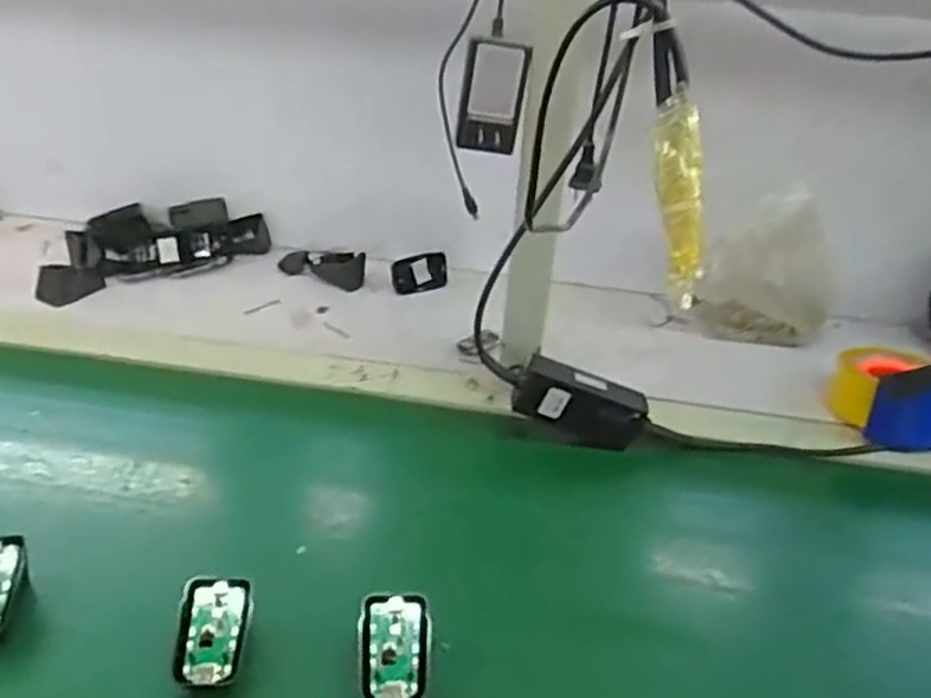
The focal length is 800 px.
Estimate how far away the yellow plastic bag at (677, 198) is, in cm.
27.9
